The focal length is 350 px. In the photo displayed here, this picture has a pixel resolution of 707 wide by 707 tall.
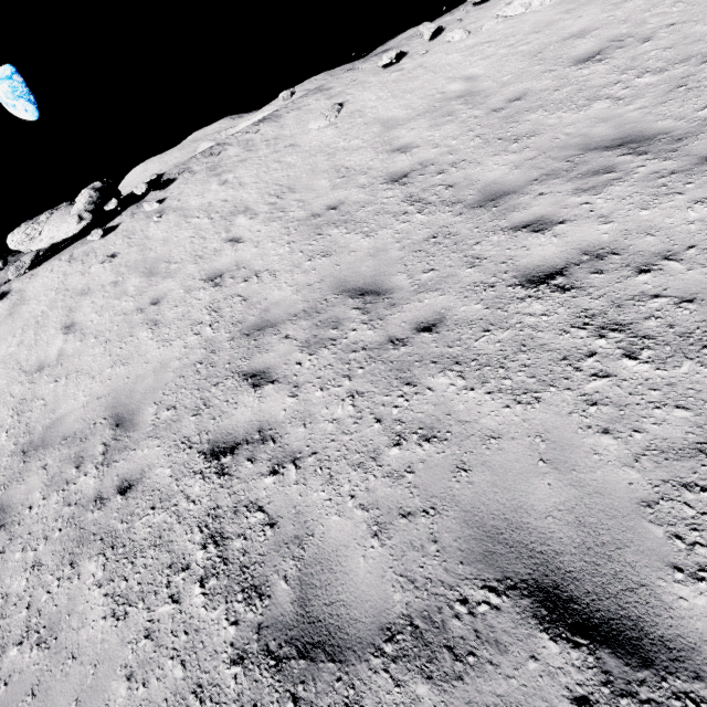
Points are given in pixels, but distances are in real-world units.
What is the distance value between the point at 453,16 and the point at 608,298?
512 inches

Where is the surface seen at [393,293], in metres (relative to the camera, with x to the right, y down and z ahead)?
(0.55, -0.83, 4.86)

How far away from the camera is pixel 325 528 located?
9.78 ft

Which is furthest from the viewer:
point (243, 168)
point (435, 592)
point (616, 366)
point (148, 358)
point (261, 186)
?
point (243, 168)

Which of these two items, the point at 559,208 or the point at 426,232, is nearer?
the point at 559,208

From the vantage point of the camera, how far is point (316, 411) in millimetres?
3912

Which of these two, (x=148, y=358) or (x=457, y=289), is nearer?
(x=457, y=289)

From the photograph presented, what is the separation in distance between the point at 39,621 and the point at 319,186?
811 cm

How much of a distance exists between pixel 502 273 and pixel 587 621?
3384 millimetres

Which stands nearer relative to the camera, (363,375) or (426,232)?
(363,375)

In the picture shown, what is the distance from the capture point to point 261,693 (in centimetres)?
235

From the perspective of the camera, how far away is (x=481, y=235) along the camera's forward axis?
493 cm

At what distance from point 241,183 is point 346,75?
631cm

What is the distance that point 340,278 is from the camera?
18.7 ft

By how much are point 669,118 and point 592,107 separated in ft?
4.67

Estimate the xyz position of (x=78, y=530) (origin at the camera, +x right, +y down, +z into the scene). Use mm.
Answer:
(-3203, 2069, 4125)

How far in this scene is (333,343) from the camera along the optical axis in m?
4.62

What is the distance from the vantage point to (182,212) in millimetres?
9453

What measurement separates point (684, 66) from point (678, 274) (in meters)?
4.81

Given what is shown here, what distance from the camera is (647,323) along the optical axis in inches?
120

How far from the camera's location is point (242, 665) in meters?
2.51

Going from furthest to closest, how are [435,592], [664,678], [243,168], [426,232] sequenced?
[243,168] > [426,232] > [435,592] > [664,678]

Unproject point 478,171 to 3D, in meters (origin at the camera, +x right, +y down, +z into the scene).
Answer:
(2.16, -3.13, 6.08)
